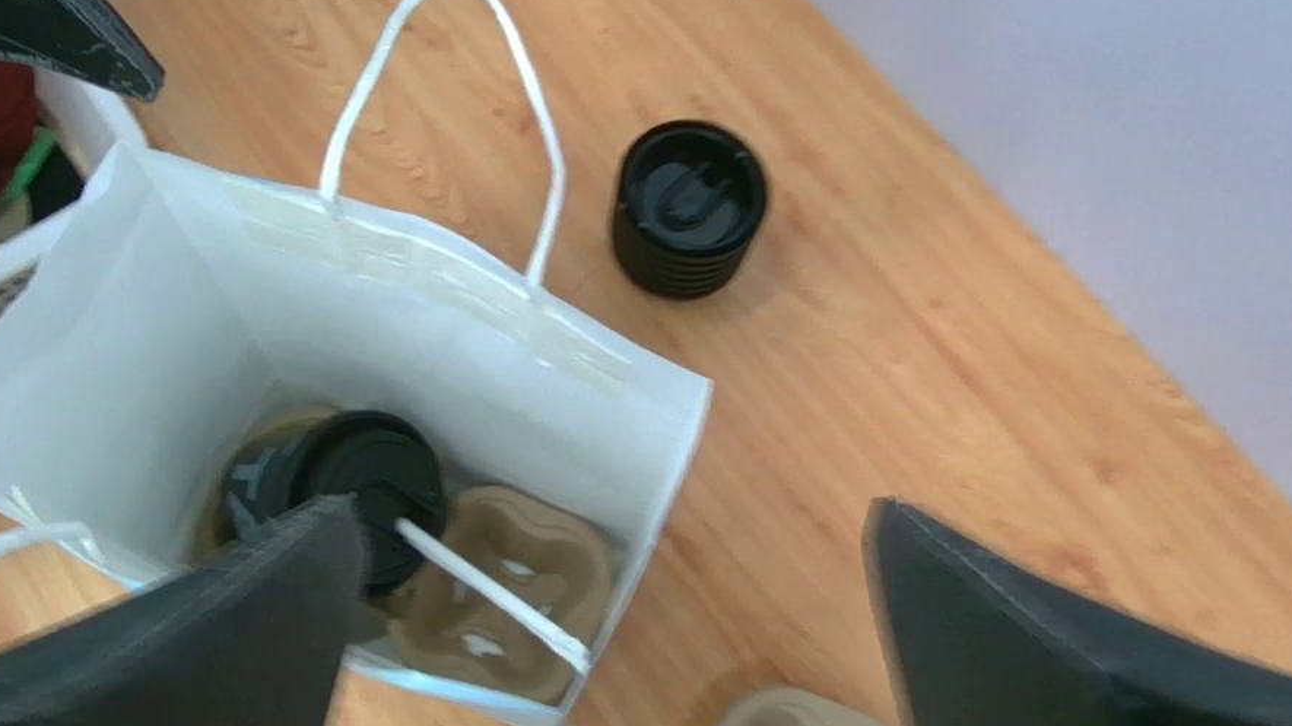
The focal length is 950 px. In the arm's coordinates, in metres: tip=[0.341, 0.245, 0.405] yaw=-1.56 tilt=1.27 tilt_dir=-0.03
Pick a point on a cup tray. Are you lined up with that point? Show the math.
Cup tray: at (530, 570)
Spot straight below the gripper: (538, 715)
Error right in the image: about -0.007 m
Error up in the image: about 0.078 m
Image right, in the arm's axes = (cos(yaw), sin(yaw)) = (cos(-1.56), sin(-1.56)) = (0.011, -1.000)
Image up, in the arm's axes = (-sin(yaw), cos(yaw)) = (1.000, 0.011)
Move = error right * image right + error up * image up = -0.007 * (0.011, -1.000) + 0.078 * (1.000, 0.011) = (0.078, 0.008) m
Target = tip + move = (0.341, 0.245) + (0.078, 0.008) = (0.419, 0.253) m
Length of the move = sqrt(0.078^2 + 0.008^2) = 0.078 m
Lined up (within 0.02 m)? 0.078 >= 0.02, so no
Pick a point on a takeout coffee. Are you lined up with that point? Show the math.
Takeout coffee: at (359, 475)
Spot straight below the gripper: (538, 715)
Error right in the image: about -0.088 m
Error up in the image: about 0.096 m
Image right, in the arm's axes = (cos(yaw), sin(yaw)) = (cos(-1.56), sin(-1.56)) = (0.011, -1.000)
Image up, in the arm's axes = (-sin(yaw), cos(yaw)) = (1.000, 0.011)
Move = error right * image right + error up * image up = -0.088 * (0.011, -1.000) + 0.096 * (1.000, 0.011) = (0.095, 0.089) m
Target = tip + move = (0.341, 0.245) + (0.095, 0.089) = (0.436, 0.334) m
Length of the move = sqrt(0.095^2 + 0.089^2) = 0.130 m
Lined up (within 0.02 m)? 0.130 >= 0.02, so no
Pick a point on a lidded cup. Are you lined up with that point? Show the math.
Lidded cup: at (688, 208)
Spot straight below the gripper: (538, 715)
Error right in the image: about 0.078 m
Error up in the image: about 0.283 m
Image right, in the arm's axes = (cos(yaw), sin(yaw)) = (cos(-1.56), sin(-1.56)) = (0.011, -1.000)
Image up, in the arm's axes = (-sin(yaw), cos(yaw)) = (1.000, 0.011)
Move = error right * image right + error up * image up = 0.078 * (0.011, -1.000) + 0.283 * (1.000, 0.011) = (0.284, -0.075) m
Target = tip + move = (0.341, 0.245) + (0.284, -0.075) = (0.625, 0.170) m
Length of the move = sqrt(0.284^2 + (-0.075)^2) = 0.294 m
Lined up (within 0.02 m)? 0.294 >= 0.02, so no
